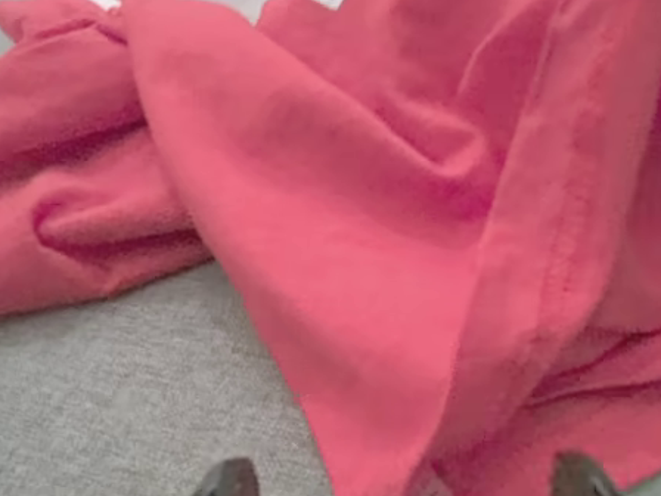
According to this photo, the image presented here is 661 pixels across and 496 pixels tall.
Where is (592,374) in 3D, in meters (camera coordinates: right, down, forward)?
(0.052, 0.024, 0.139)

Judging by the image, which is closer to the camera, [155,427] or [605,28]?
[605,28]

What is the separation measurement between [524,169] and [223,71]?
8.7cm

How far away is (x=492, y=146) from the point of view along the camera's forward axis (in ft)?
0.576

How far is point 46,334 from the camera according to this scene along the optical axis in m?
0.182

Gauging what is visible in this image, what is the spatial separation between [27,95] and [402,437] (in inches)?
6.17

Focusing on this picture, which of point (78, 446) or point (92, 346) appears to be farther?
point (92, 346)

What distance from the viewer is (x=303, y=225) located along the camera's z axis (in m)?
0.166

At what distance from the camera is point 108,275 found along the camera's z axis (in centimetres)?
18.9

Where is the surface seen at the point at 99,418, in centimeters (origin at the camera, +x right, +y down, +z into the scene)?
(-4.9, 3.6, 15.6)

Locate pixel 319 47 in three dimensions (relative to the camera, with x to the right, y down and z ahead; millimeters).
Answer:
(-2, -49, 203)

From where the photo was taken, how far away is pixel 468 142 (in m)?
0.176

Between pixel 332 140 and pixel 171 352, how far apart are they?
0.198 ft

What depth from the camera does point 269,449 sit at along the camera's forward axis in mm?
142

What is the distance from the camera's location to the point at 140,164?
0.698 feet

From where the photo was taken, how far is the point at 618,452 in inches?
4.99

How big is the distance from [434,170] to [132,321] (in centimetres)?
8.0

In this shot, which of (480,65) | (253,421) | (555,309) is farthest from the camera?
(480,65)

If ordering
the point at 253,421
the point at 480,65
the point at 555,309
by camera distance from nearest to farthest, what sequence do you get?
the point at 555,309 → the point at 253,421 → the point at 480,65

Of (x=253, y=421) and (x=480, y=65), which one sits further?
(x=480, y=65)

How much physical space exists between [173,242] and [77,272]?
0.96 inches

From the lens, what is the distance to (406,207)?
0.172 m

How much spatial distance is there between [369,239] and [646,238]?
0.066m
